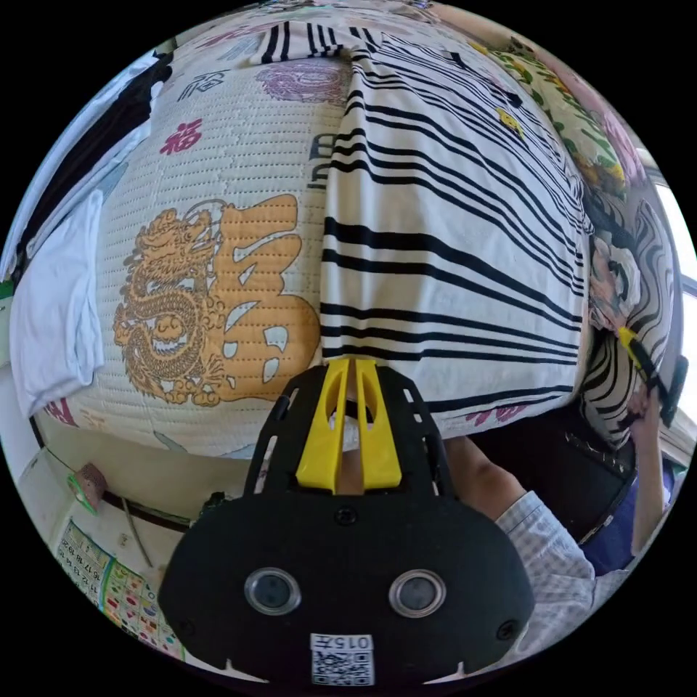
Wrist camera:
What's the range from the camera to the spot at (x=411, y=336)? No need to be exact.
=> 0.13 m
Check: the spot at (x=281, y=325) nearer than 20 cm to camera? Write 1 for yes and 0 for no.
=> 1
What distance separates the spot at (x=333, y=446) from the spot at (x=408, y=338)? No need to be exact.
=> 0.09 m
